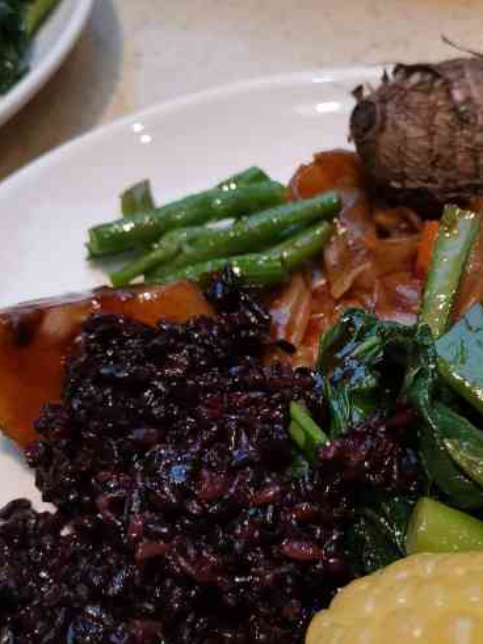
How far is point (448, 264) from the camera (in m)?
0.230
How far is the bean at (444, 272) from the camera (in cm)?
23.4
